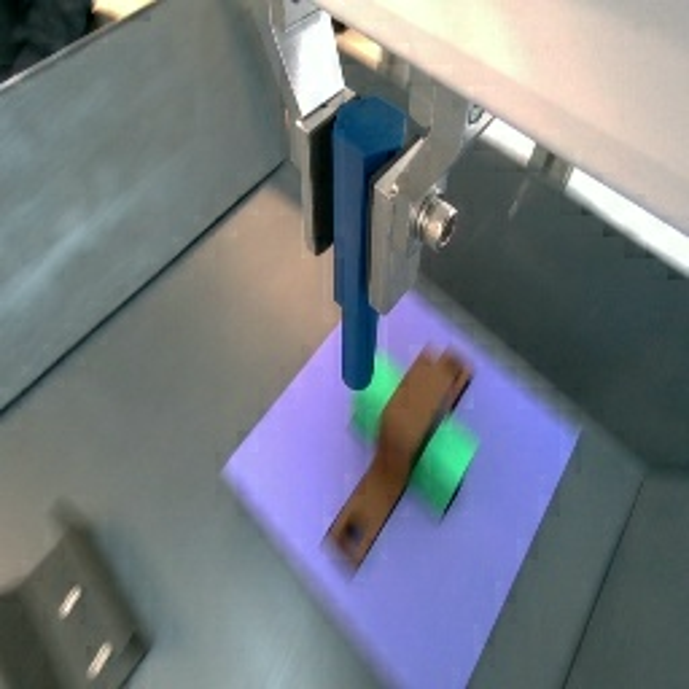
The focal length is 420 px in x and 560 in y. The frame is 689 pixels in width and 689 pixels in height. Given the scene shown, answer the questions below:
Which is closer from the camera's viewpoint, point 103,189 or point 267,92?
point 103,189

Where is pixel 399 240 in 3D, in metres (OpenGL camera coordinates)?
(0.017, 0.021, -0.116)

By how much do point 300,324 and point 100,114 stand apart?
0.303 meters

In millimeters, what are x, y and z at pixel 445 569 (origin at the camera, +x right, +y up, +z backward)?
(87, -135, -334)

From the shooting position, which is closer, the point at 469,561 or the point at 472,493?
the point at 469,561

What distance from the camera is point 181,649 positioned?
14.10 inches

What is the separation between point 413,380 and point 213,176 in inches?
15.21

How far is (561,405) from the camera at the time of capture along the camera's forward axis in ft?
1.486

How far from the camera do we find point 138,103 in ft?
1.697

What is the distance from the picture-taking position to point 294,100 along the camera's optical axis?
0.400 feet

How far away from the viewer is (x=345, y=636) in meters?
0.363

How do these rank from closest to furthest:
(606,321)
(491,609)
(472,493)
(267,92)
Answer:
(491,609) < (472,493) < (606,321) < (267,92)

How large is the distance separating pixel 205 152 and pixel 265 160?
8.4cm

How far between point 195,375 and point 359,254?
378 millimetres

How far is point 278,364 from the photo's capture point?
0.477m

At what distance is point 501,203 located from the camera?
16.97 inches

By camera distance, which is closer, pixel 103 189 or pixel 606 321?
pixel 606 321

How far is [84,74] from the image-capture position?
487 millimetres

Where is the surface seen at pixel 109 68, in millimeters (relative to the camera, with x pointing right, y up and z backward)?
(-274, 249, -500)

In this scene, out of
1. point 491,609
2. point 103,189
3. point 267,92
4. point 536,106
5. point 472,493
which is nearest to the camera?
point 536,106

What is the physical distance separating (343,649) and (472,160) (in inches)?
14.78

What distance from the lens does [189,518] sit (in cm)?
40.5

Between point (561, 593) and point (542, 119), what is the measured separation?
40.4cm
